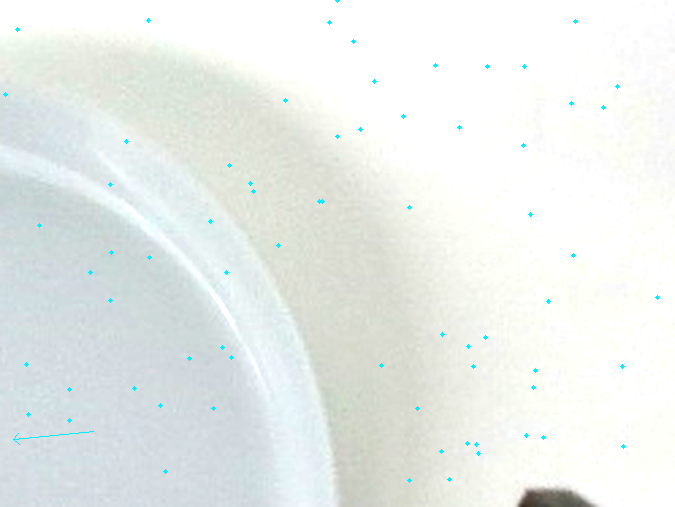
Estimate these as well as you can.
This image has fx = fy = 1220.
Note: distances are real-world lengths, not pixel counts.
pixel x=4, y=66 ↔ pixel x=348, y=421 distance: 11 centimeters.
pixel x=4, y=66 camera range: 26 centimeters.
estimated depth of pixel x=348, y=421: 24 centimeters.
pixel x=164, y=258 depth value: 25 centimeters.
